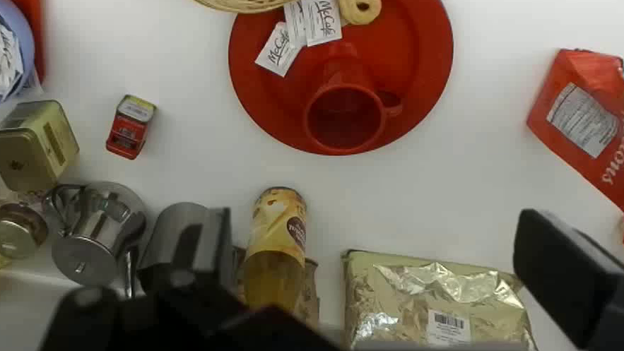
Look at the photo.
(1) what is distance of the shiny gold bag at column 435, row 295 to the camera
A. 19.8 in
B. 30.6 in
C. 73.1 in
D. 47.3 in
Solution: B. 30.6 in
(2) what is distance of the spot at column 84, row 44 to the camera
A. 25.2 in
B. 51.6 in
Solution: A. 25.2 in
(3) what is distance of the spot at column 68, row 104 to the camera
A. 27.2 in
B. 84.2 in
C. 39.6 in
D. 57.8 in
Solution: A. 27.2 in
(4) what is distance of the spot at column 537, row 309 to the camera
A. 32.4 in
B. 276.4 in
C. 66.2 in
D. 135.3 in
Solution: A. 32.4 in
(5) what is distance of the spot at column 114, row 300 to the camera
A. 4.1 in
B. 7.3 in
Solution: A. 4.1 in
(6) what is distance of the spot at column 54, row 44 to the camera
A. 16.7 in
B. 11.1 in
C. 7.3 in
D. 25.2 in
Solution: D. 25.2 in
